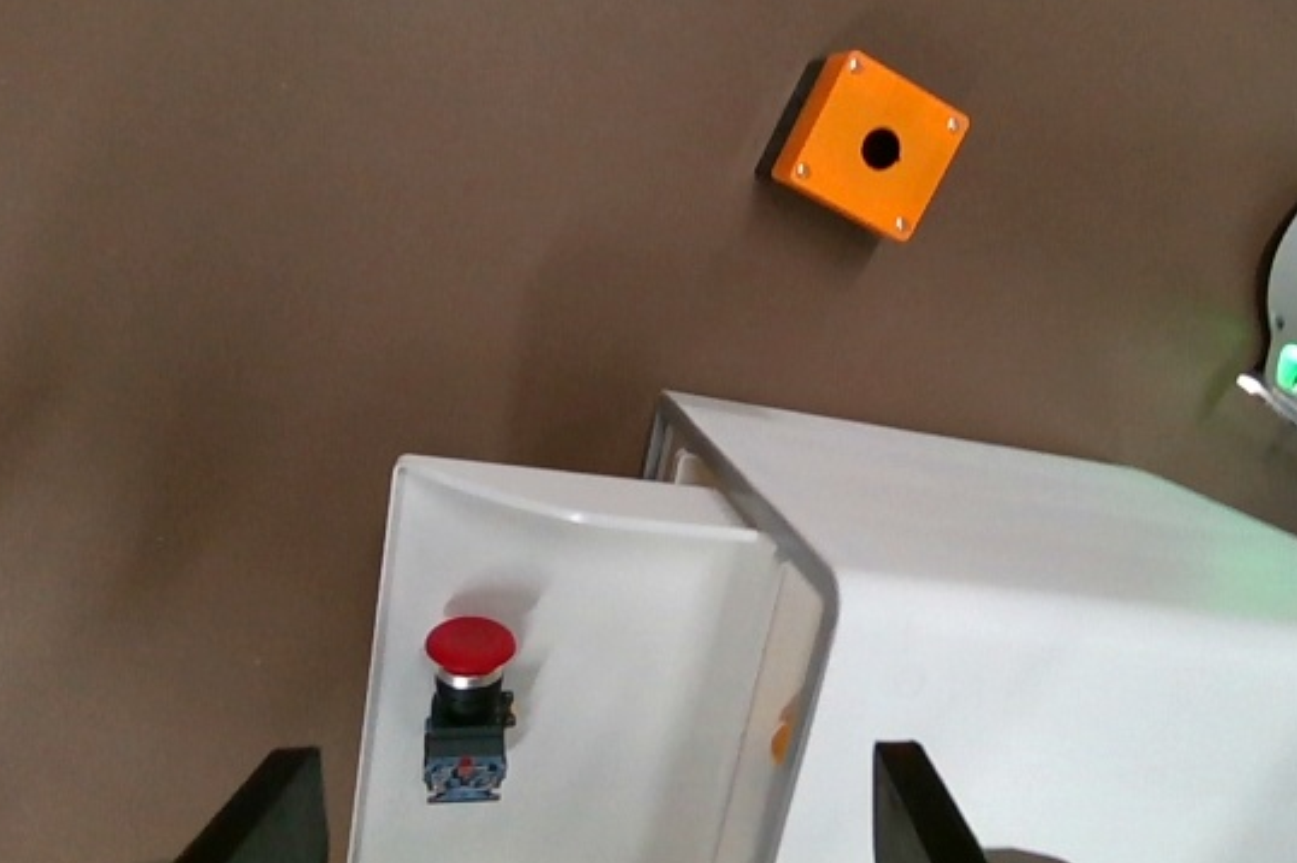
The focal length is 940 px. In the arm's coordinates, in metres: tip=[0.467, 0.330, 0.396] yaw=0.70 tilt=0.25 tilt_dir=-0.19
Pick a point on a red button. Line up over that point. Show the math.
Red button: pixel (471, 647)
Spot straight below the gripper: (524, 315)
Error right in the picture ≈ -0.034 m
Error up in the picture ≈ -0.107 m
Picture right, in the arm's axes = (cos(yaw), sin(yaw)) = (cos(0.70), sin(0.70)) = (0.765, 0.644)
Picture up, in the arm's axes = (-sin(yaw), cos(yaw)) = (-0.644, 0.765)
Move = error right × picture right + error up × picture up = -0.034 × (0.765, 0.644) + (-0.107) × (-0.644, 0.765) = (0.043, -0.104) m
Goal = tip + move = (0.467, 0.330) + (0.043, -0.104) = (0.510, 0.226) m
Distance to move = √(0.043² + (-0.104)²) = 0.113 m
Lined up before moving (within 0.02 m)? 0.113 ≥ 0.02, so no
